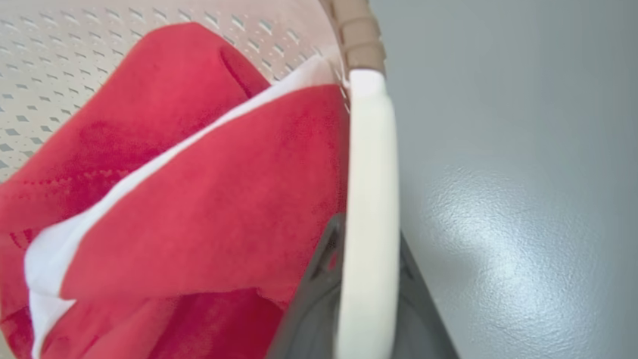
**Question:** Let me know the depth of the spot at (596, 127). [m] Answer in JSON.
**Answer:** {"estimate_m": 0.190}

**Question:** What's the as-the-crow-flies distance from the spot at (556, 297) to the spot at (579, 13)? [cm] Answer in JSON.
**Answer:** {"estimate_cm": 15.8}

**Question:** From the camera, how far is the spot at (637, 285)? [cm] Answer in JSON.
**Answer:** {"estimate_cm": 17.7}

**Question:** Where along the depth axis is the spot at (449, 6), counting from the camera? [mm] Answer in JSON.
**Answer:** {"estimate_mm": 219}

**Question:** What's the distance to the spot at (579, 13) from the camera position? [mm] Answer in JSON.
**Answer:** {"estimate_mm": 198}

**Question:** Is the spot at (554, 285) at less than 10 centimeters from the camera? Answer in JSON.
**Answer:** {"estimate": false}

